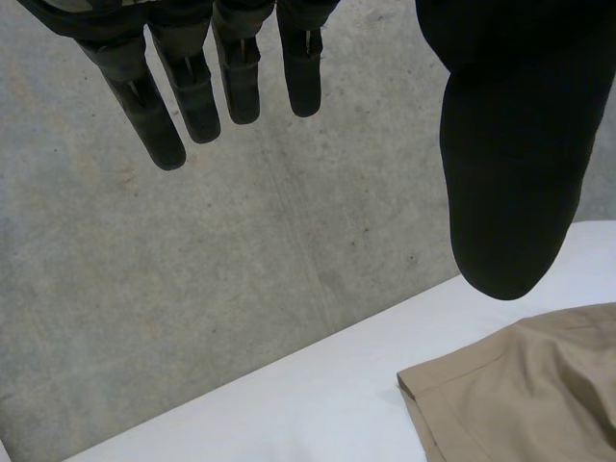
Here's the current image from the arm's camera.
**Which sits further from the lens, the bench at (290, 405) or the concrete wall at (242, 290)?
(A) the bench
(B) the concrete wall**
B

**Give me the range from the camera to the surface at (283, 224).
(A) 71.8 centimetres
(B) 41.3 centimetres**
A

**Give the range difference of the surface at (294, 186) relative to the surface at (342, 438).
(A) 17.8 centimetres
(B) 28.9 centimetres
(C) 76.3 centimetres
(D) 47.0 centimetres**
B

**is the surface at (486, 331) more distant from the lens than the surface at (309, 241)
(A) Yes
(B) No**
B

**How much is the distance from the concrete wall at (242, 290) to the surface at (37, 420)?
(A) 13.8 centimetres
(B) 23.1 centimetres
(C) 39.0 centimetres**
C

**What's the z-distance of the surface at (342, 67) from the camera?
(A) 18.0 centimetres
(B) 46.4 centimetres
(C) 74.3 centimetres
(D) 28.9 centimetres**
C

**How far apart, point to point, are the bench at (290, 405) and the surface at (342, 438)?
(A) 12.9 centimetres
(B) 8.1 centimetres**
A

